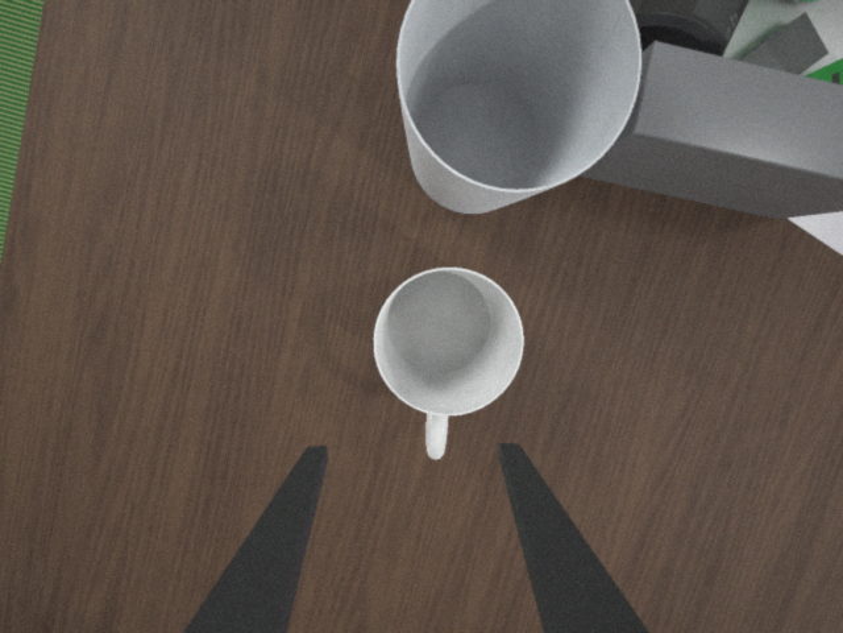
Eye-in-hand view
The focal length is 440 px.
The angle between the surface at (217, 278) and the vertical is 90°.
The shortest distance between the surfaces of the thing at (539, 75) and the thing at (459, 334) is 4 cm.
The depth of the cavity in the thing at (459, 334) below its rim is 8 cm.
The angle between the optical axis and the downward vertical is 7°.
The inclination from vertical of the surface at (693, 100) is 90°.
